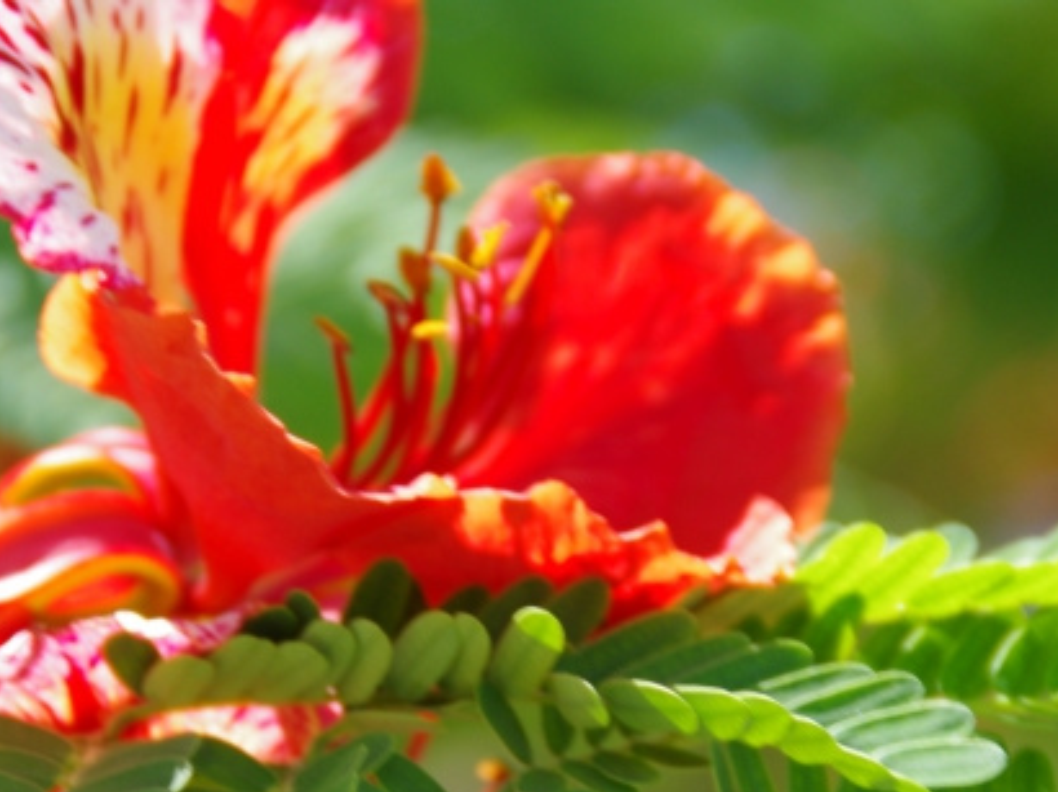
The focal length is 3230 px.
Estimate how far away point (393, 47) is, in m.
0.27
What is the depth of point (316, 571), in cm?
24.6
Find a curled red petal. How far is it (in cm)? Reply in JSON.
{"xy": [308, 506], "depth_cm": 23.9}
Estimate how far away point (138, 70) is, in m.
0.25
